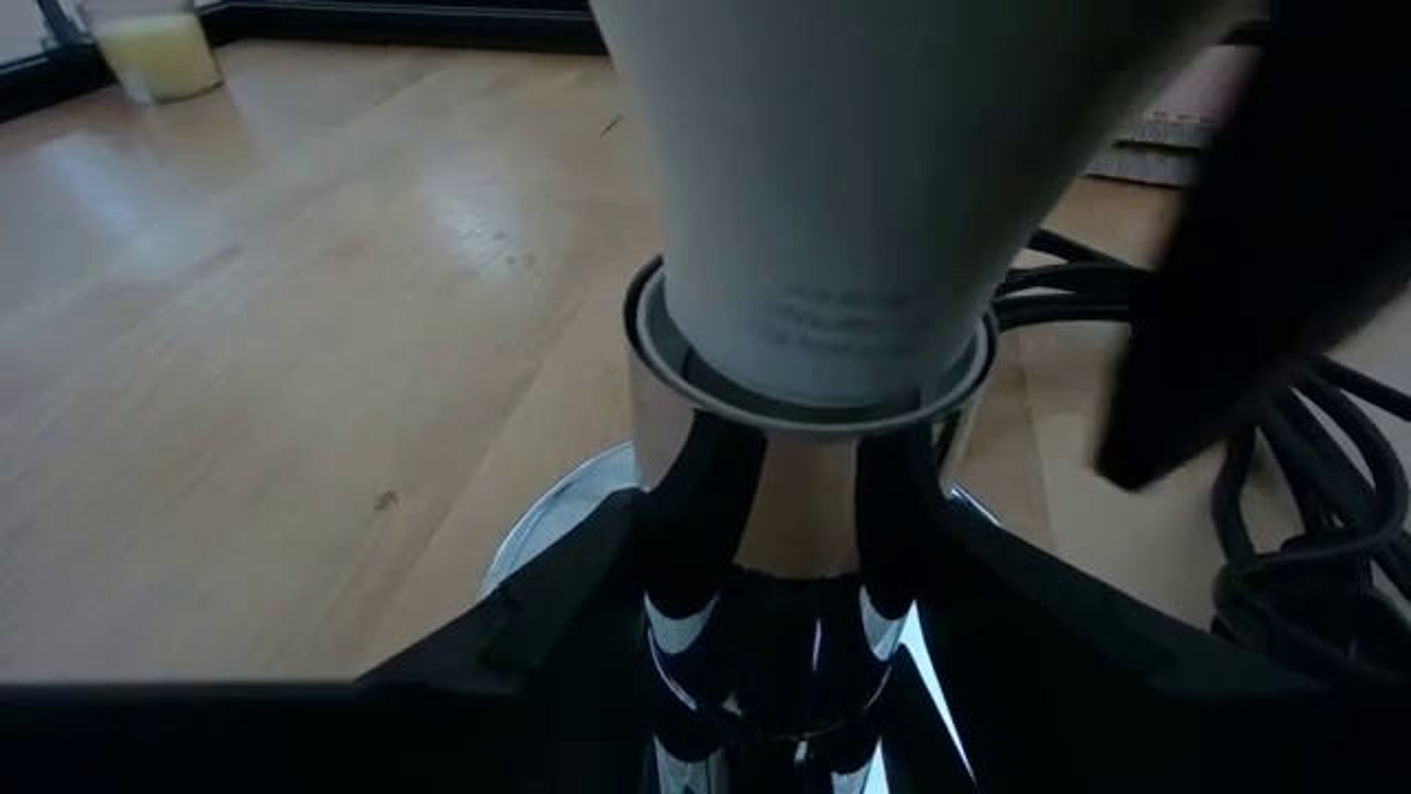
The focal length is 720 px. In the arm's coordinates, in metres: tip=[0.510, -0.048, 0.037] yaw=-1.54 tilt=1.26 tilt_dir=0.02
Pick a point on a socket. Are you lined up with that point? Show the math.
Socket: at (799, 596)
Where the gripper would land if lowered straight down: (759, 666)
Error right in the picture ≈ 0.000 m
Error up in the picture ≈ -0.021 m (measured parallel to the ground, though from here the point appears above the landing spot)
Picture right, in the arm's axes = (cos(yaw), sin(yaw)) = (cos(-1.54), sin(-1.54)) = (0.031, -1.000)
Picture up, in the arm's axes = (-sin(yaw), cos(yaw)) = (1.000, 0.031)
Move = error right · picture right + error up · picture up = 0.000 · (0.031, -1.000) + (-0.021) · (1.000, 0.031) = (-0.021, -0.001) m
Target = tip + move = (0.510, -0.048) + (-0.021, -0.001) = (0.489, -0.049) m
Length of the move = √((-0.021)² + (-0.001)²) = 0.021 m
Lined up (within 0.02 m)? 0.021 ≥ 0.02, so no
